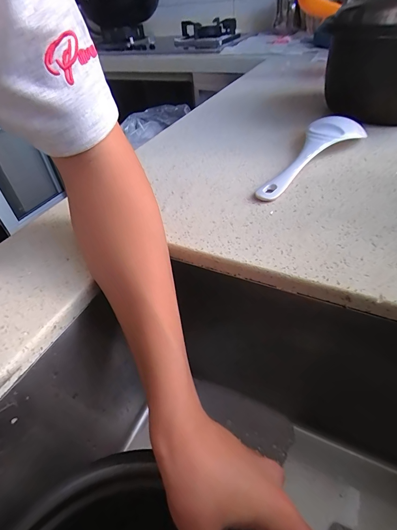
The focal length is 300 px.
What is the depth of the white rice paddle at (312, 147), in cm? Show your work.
Edge pixels: (254, 195), (359, 123)
Actual size: about 15.0 cm
Size in the image = sqrt((359 - 254)^2 + (195 - 123)^2) = 127 px
Depth = focal length * actual size / size in the image = 300 * 15.0 / 127 = 35.4 cm
